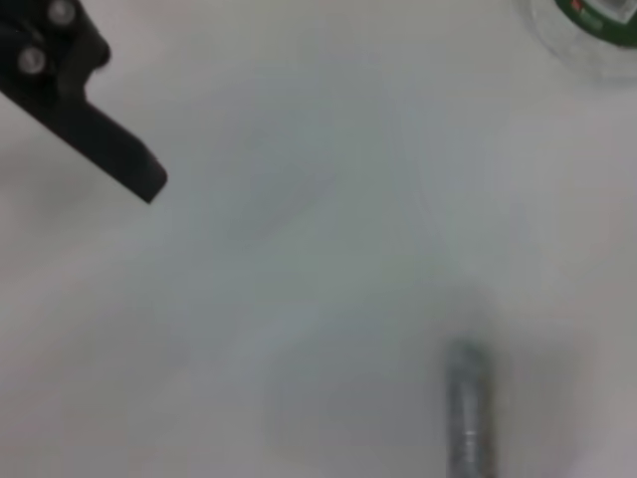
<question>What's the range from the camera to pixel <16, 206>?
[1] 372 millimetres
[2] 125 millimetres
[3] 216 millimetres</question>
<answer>[3]</answer>
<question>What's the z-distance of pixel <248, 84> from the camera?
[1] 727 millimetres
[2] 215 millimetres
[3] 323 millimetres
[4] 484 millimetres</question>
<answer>[2]</answer>
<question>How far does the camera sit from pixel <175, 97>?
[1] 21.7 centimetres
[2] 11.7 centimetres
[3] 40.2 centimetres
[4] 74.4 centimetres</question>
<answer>[1]</answer>
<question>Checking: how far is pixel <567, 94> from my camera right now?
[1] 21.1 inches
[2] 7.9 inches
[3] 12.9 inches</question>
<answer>[2]</answer>
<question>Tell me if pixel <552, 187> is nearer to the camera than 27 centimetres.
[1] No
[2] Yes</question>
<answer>[2]</answer>
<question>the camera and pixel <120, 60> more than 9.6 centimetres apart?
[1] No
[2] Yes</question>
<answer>[2]</answer>
